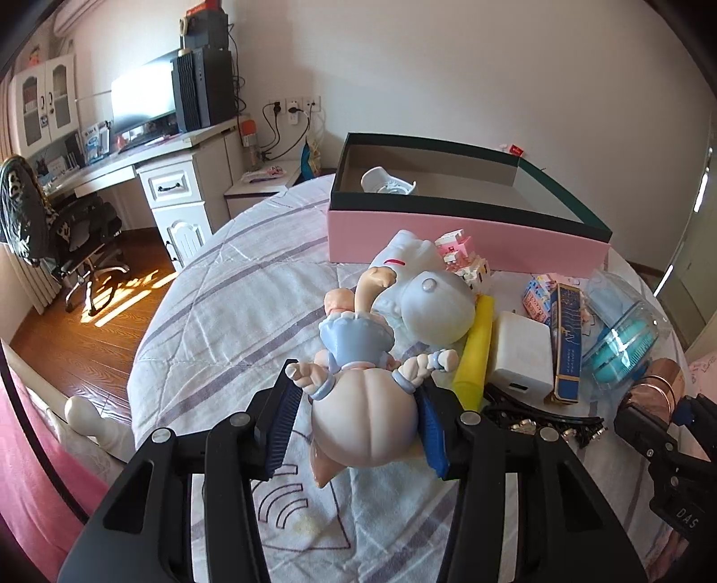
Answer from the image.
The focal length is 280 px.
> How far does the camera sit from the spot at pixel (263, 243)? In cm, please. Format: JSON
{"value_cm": 23.4}
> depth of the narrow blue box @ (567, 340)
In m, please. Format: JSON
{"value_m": 0.132}
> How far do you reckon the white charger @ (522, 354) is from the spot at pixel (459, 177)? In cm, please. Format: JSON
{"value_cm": 33.3}
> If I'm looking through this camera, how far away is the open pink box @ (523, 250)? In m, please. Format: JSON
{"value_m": 0.201}
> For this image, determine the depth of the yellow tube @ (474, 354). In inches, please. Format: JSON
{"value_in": 5.2}
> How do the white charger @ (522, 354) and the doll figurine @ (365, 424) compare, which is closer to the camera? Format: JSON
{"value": "doll figurine"}
